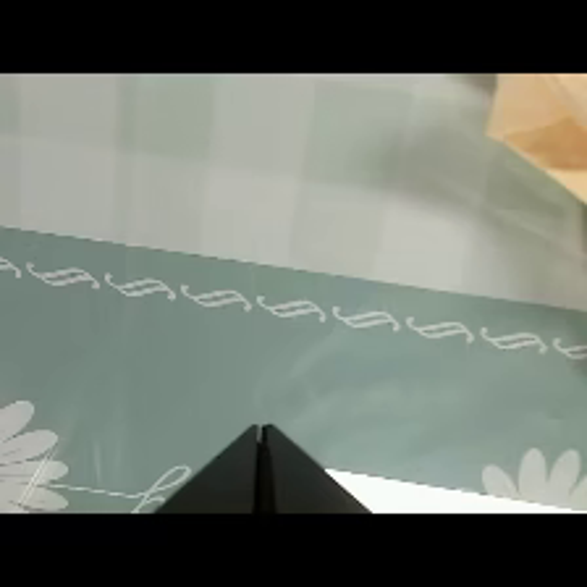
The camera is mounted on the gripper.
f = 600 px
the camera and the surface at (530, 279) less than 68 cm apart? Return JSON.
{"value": true}
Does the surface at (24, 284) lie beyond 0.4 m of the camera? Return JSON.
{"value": false}
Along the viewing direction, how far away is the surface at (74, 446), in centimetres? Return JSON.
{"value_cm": 32.0}
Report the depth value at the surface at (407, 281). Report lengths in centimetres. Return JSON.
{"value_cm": 28.8}
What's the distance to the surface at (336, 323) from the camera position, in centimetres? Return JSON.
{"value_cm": 29.6}
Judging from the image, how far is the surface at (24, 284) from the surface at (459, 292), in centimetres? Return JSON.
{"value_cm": 20.9}
